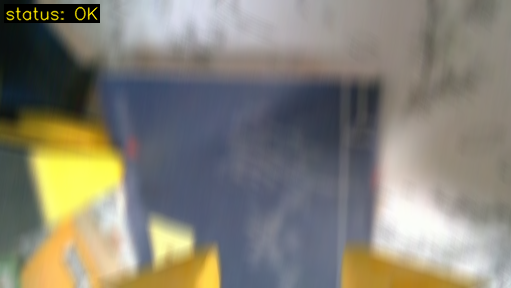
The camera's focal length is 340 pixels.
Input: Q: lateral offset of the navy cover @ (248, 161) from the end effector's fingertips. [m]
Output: About 0.012 m left, I think.
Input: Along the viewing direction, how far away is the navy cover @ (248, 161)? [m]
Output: Close to 0.134 m.
